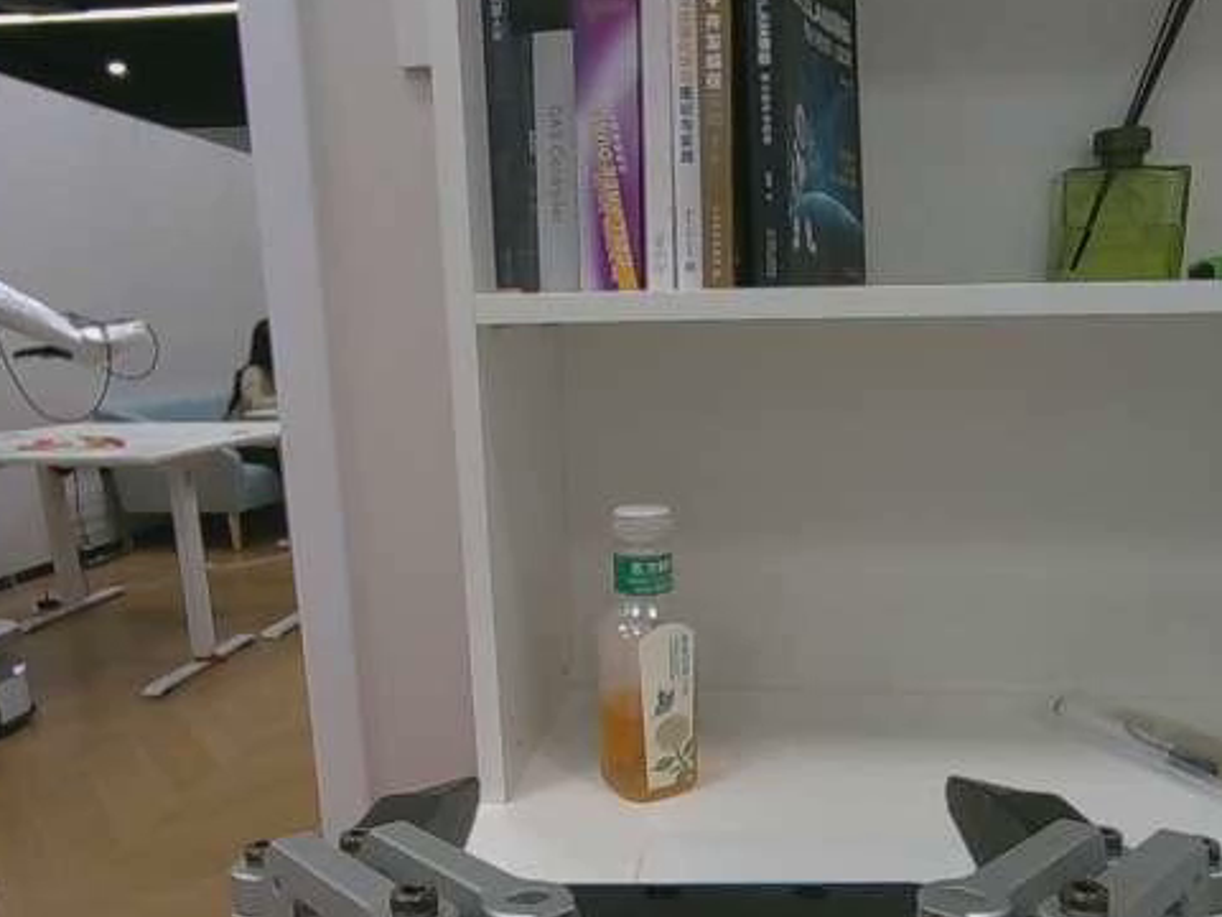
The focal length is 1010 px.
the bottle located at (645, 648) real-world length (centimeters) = 20.5
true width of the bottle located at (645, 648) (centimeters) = 6.7
